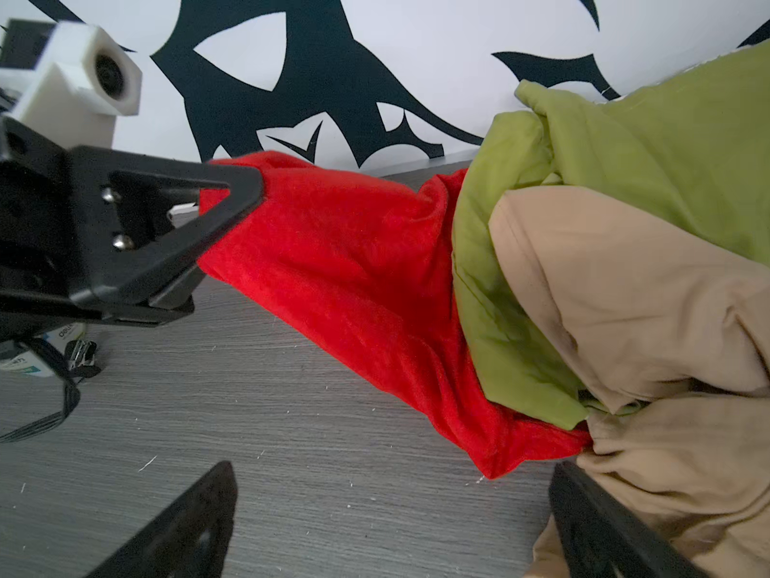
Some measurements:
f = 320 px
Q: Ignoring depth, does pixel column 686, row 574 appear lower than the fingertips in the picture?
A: Yes.
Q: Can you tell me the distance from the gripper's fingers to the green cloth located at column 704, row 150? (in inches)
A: Roughly 12.0 in.
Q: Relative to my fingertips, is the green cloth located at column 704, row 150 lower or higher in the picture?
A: Higher.
